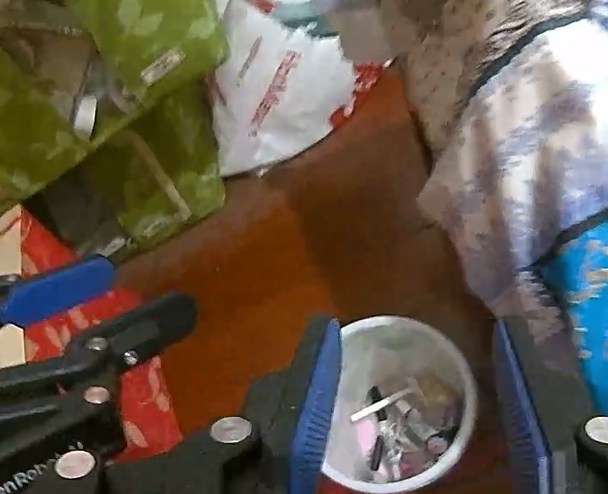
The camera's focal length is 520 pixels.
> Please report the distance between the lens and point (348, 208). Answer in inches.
Depth: 34.0 inches.
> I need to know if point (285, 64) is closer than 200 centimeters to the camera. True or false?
True.
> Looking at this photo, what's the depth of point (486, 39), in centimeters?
Roughly 29.1 centimeters.
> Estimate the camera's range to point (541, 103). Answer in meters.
About 0.270 meters from the camera.
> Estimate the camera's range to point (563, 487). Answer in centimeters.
Point (563, 487) sits about 6.5 centimeters away.
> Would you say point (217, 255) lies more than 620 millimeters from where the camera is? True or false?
True.
